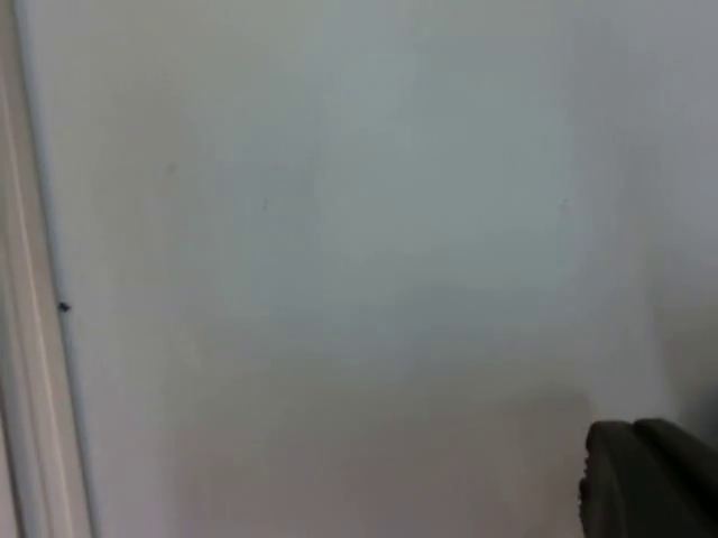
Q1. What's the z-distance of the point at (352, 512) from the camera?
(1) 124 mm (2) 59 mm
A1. (1)

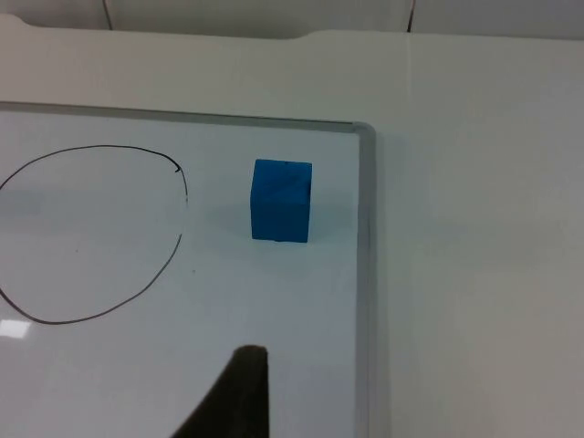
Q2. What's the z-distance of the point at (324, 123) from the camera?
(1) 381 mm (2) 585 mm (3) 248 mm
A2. (2)

